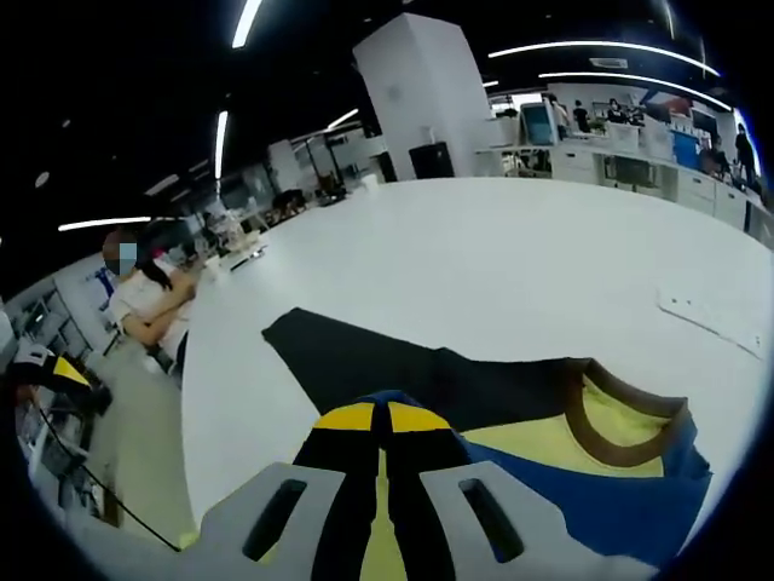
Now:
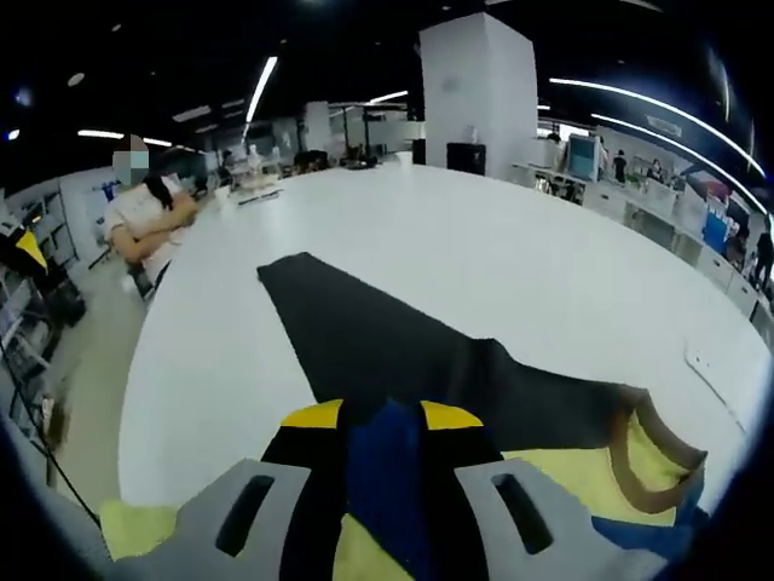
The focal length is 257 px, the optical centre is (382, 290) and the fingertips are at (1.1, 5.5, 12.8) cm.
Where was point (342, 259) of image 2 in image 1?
[329, 306]
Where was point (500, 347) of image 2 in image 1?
[451, 353]
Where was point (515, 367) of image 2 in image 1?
[469, 364]
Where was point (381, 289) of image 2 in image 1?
[365, 328]
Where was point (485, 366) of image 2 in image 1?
[444, 370]
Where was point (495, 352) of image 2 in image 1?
[448, 358]
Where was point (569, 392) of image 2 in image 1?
[519, 375]
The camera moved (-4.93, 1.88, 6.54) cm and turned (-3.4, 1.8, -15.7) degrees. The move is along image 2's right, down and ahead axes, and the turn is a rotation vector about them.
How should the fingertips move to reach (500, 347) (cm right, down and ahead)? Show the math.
Match in image 1: (451, 353)
Lens distortion: too large to triangulate
Estimated depth ≈ 18.7 cm
Right of the camera ≈ 9.4 cm
Down from the camera ≈ 4.6 cm
Offset = (right, down, depth) - fingertips = (9.4, 4.6, 18.7) - (1.1, 5.5, 12.8) = (8.3, -0.9, 5.9) cm
Is that point where the fingertips would close? no
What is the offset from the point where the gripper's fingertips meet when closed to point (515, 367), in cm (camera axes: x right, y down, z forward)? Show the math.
Match in image 1: (469, 364)
Lens distortion: too large to triangulate
Estimated depth ≈ 18.2 cm
Right of the camera ≈ 10.8 cm
Down from the camera ≈ 6.2 cm
Offset = (right, down, depth) - fingertips = (10.8, 6.2, 18.2) - (1.1, 5.5, 12.8) = (9.7, 0.7, 5.4) cm
Is that point where the fingertips would close? no
